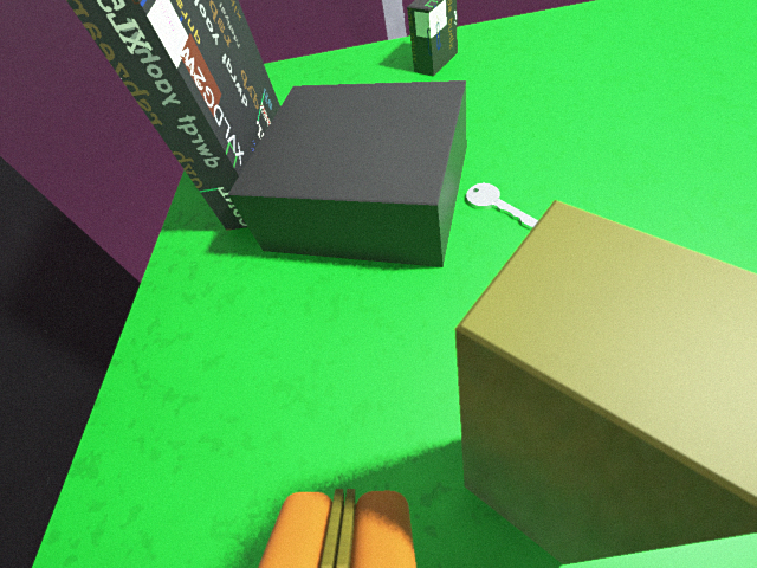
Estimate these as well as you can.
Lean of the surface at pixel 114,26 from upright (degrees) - 0 deg
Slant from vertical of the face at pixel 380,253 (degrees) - 0 deg
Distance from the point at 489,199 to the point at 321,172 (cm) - 11.2cm
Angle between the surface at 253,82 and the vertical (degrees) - 0 deg
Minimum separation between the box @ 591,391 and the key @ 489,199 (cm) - 12.3cm
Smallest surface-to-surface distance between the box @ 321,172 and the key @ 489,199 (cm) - 0.6cm
